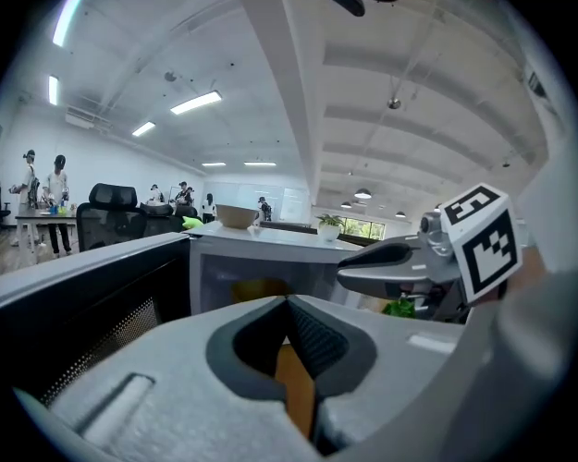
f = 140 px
Prompt: depth of the spot at (224, 148)
(in cm) Format: JSON
Response: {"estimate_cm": 443}

Prompt: distance from camera to the spot at (280, 168) (cm)? Format: JSON
Response: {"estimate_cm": 527}

Prompt: which one closer to camera, the spot at (203, 261) or the spot at (265, 116)? Format: JSON
Response: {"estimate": "spot at (203, 261)"}

Prompt: For this photo, is the spot at (368, 157) or the spot at (406, 281) closer to the camera? Format: JSON
Response: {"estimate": "spot at (406, 281)"}

